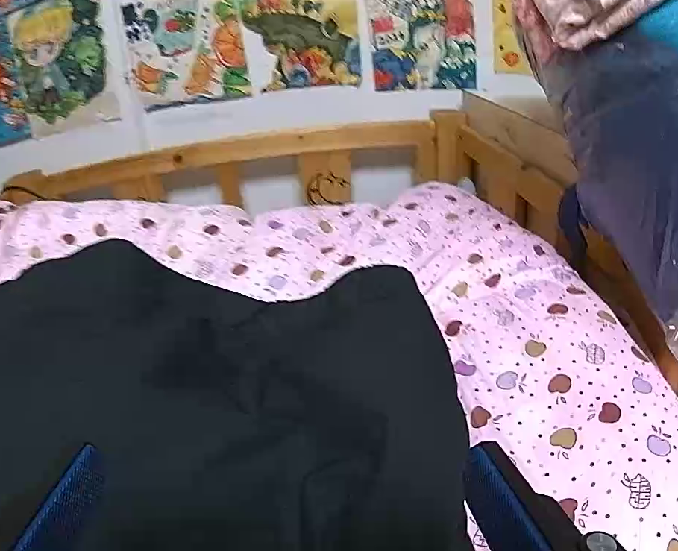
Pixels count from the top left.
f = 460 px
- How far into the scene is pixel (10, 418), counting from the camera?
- It's roughly 6.6 inches from the lens.
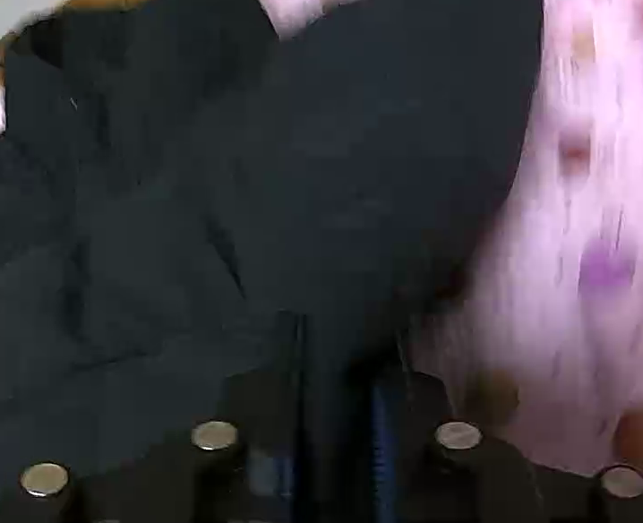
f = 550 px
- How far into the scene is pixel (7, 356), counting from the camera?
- It's roughly 8.4 inches from the lens.
